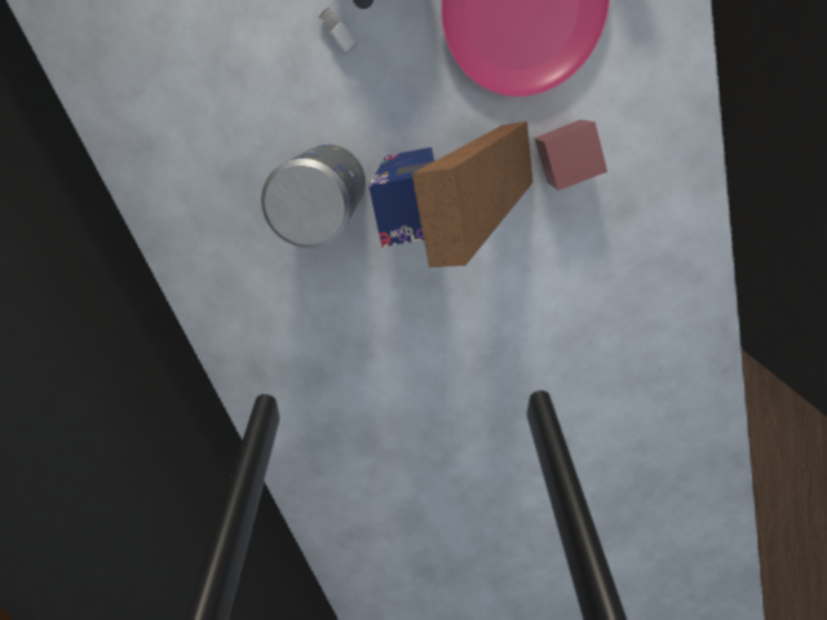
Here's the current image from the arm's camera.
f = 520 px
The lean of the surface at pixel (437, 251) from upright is 69°.
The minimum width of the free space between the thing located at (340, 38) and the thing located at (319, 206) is 76 millimetres.
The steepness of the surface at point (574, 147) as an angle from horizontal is 0°.
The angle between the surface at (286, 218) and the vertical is 90°.
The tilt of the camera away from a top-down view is 23°.
